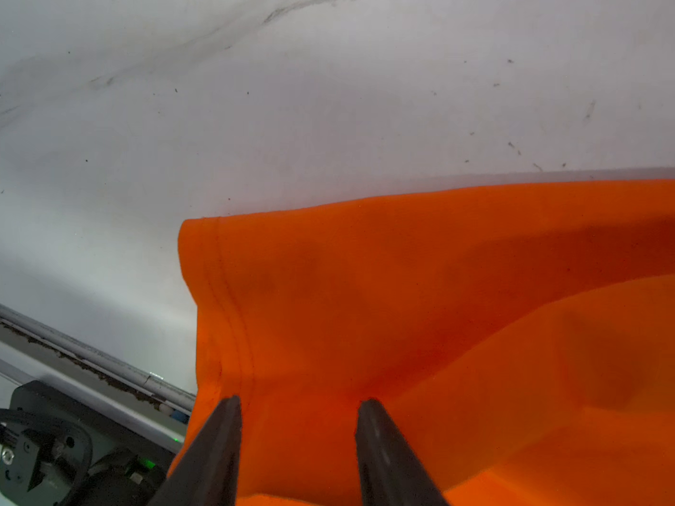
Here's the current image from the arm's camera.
I need the distance between the fingertips and the orange cloth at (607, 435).
Answer: 11.6 centimeters
